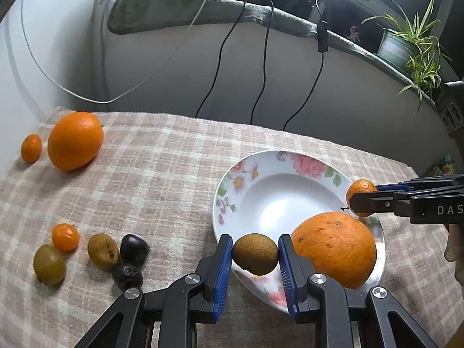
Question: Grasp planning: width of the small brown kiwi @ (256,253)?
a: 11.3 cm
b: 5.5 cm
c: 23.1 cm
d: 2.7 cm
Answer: d

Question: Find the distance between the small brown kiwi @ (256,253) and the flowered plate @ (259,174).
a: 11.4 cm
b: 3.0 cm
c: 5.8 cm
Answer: a

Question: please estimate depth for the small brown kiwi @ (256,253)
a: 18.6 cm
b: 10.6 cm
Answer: b

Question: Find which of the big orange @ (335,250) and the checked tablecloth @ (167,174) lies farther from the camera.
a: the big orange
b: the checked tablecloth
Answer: b

